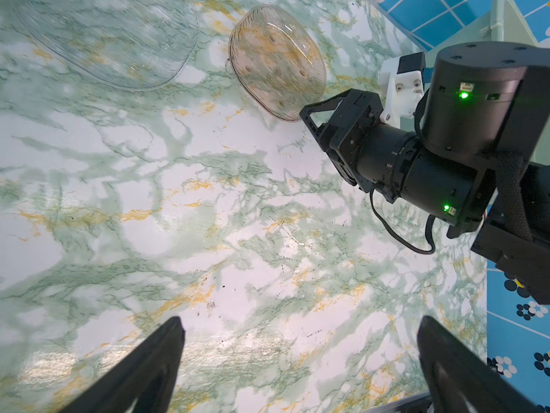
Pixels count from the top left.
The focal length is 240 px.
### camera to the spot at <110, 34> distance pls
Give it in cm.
26 cm

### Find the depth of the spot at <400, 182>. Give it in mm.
199 mm

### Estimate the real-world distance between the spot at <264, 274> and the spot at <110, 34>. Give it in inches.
12 in

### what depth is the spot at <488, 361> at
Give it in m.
0.65 m

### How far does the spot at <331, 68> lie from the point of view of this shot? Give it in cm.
40 cm

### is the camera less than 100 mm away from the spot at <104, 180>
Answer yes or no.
no

